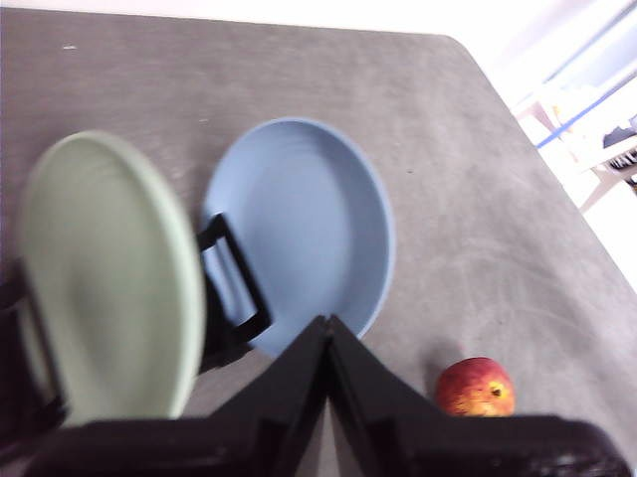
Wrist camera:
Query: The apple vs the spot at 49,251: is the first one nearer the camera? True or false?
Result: false
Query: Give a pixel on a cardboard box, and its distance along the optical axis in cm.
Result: I don't see any cardboard box in this image.
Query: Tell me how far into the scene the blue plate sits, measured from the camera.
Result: Roughly 39.7 cm from the viewpoint.
